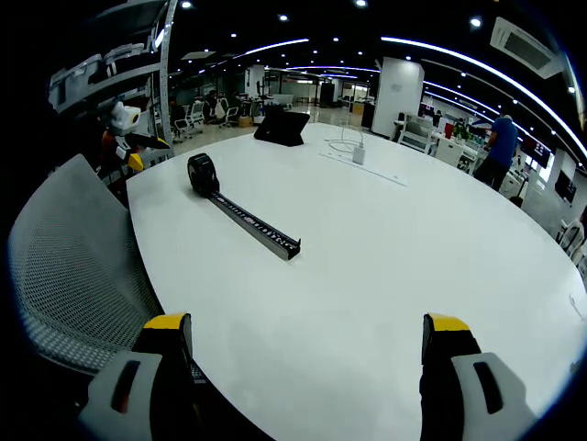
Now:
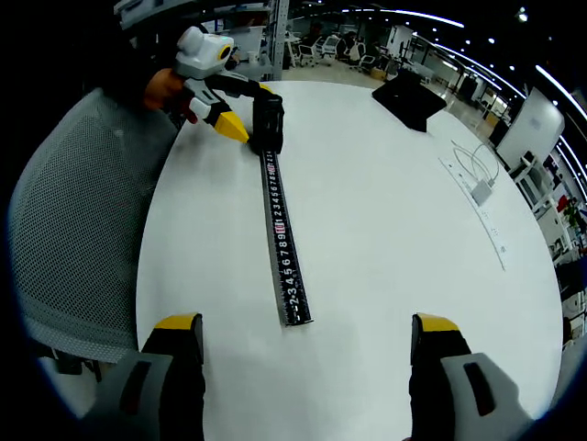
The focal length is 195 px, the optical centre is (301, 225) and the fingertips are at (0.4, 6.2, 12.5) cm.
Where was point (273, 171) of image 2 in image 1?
[224, 200]
